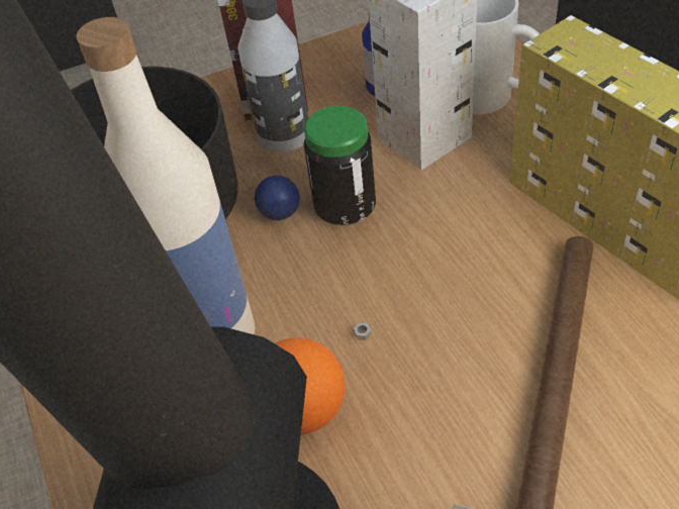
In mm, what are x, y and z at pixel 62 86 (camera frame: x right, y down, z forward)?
(-94, -57, 286)

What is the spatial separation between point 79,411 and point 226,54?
186.4cm

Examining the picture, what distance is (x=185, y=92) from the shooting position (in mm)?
819

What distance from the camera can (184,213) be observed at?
1.825ft

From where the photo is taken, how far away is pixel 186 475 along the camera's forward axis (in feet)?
1.30

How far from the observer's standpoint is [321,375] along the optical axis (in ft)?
1.97

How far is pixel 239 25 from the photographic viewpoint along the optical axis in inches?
31.73

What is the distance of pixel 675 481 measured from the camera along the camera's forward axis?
1.918ft

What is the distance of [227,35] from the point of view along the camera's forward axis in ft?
2.67

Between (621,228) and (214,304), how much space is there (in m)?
0.35

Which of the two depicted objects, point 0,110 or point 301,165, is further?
point 301,165

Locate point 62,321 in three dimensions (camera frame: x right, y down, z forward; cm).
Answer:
(-10.1, 2.5, 30.6)

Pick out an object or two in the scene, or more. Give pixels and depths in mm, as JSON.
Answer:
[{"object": "box", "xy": [649, 162], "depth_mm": 629}, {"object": "jar", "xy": [340, 165], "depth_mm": 715}, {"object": "ball", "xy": [277, 198], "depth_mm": 760}, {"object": "bottle", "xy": [273, 78], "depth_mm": 784}]

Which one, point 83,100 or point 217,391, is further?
point 83,100

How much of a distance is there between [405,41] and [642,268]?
0.29m

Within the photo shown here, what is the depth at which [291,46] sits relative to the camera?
0.78 metres

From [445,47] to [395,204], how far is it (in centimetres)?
15.5

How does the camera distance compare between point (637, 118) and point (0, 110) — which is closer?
point (0, 110)
